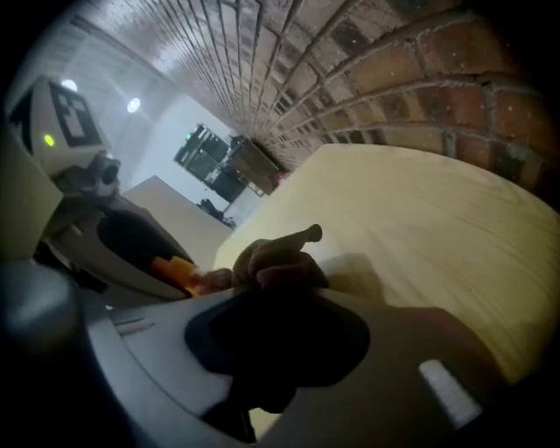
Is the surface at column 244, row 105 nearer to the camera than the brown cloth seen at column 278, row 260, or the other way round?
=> The brown cloth seen at column 278, row 260
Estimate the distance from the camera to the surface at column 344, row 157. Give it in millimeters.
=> 289mm
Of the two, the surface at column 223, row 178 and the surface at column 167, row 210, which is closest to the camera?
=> The surface at column 167, row 210
